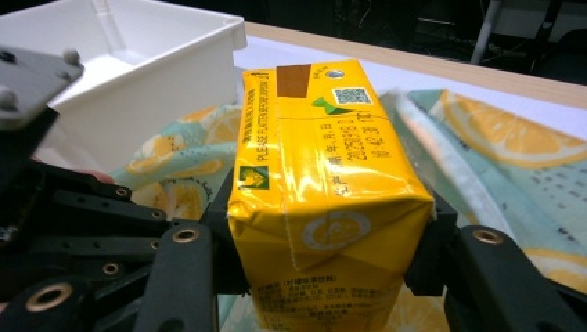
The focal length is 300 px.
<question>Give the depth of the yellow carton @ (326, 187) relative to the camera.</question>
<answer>6.5 cm.</answer>
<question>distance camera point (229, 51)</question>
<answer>28.0 cm.</answer>
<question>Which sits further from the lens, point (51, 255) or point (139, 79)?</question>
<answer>Point (139, 79).</answer>
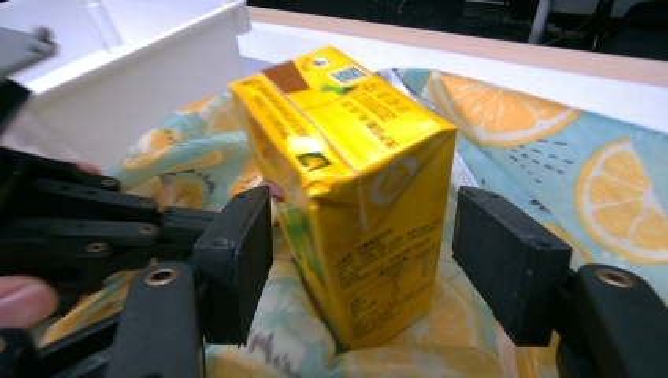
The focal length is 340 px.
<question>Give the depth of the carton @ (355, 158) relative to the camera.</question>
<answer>8.5 cm.</answer>
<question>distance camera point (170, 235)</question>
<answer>15.5 cm.</answer>
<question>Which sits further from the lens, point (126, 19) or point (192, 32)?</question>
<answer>Point (126, 19).</answer>
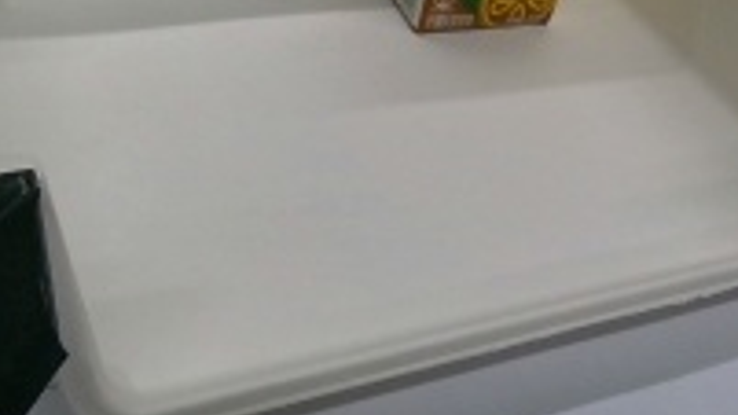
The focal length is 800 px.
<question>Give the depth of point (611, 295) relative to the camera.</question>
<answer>20.2 cm.</answer>
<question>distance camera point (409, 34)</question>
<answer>32.1 cm.</answer>
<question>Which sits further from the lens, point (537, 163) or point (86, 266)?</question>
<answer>Point (537, 163).</answer>
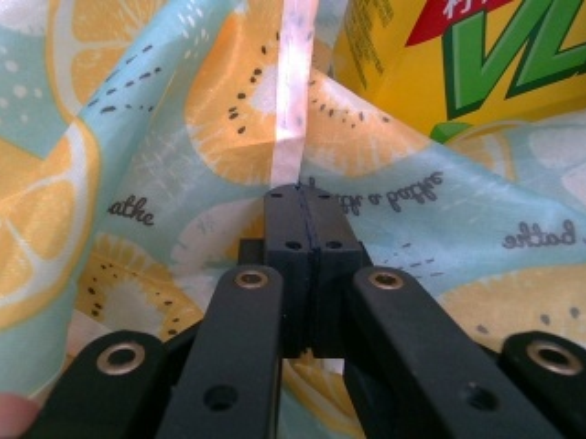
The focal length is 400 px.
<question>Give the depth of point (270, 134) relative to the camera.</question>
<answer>9.1 cm.</answer>
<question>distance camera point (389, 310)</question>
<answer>6.3 cm.</answer>
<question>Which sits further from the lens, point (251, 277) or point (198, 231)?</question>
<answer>Point (198, 231).</answer>
